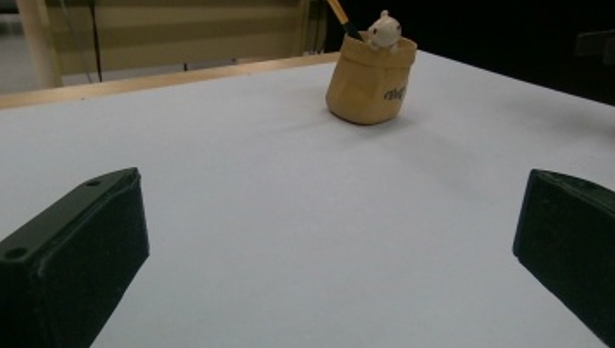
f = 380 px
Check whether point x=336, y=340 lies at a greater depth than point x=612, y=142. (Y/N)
N.
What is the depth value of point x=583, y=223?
7.9 cm.
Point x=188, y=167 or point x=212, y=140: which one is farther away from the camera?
Point x=212, y=140.
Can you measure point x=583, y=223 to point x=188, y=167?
24.6 cm.
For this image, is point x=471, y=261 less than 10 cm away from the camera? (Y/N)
N.
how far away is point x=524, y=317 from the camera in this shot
19.7 cm.
